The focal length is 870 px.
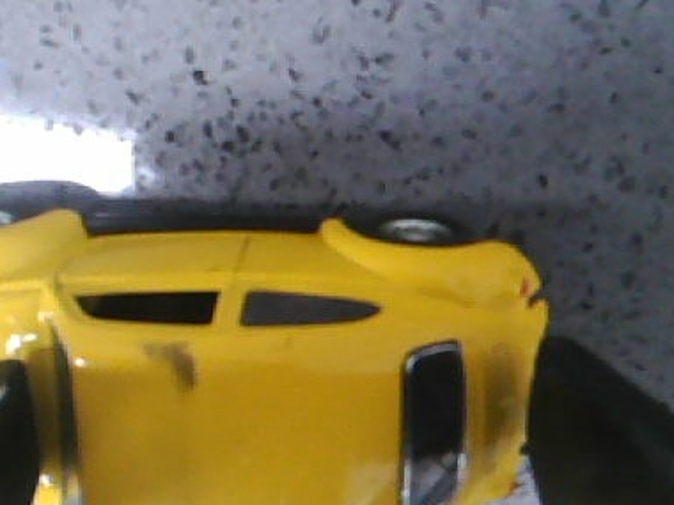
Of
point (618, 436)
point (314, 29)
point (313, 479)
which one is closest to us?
point (618, 436)

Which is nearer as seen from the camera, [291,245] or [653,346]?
[291,245]

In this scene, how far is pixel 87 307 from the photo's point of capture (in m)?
0.117

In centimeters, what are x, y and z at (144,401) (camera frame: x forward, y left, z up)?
(11.1, 2.4, -1.9)

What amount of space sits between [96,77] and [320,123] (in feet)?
0.122

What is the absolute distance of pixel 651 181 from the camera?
0.469 ft

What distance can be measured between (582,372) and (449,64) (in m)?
0.055

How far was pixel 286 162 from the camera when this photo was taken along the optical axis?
142 mm

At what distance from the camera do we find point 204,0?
0.134m

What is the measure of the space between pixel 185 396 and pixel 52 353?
0.062ft

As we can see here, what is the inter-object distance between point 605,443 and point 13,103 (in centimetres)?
10.2

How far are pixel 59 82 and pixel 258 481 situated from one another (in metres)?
0.071

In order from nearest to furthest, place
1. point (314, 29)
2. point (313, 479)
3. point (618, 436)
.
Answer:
point (618, 436)
point (313, 479)
point (314, 29)

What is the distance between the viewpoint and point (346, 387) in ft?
0.373

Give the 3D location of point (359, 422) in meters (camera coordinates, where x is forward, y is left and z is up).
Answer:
(0.115, -0.003, -0.022)

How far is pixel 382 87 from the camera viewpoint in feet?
0.454

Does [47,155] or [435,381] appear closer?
[435,381]

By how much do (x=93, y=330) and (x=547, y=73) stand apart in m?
0.079

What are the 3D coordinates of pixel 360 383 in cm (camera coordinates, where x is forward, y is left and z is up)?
(11.4, -0.3, -1.7)

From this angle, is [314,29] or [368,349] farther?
[314,29]

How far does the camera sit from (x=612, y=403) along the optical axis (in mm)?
98

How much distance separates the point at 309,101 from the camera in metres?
0.139

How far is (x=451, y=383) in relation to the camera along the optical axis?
119mm
